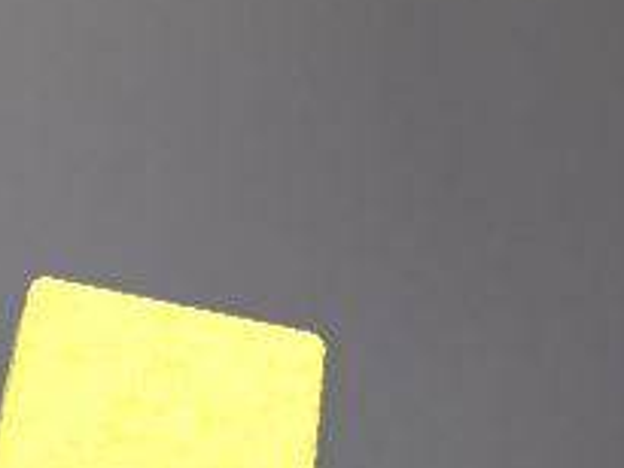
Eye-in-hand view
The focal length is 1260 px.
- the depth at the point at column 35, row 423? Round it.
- About 22 centimeters
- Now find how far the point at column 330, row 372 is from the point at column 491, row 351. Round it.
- About 4 centimeters
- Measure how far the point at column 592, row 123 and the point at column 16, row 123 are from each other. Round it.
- About 14 centimeters
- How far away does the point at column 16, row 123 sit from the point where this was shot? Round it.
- About 28 centimeters
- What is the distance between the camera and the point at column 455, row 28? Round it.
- About 32 centimeters
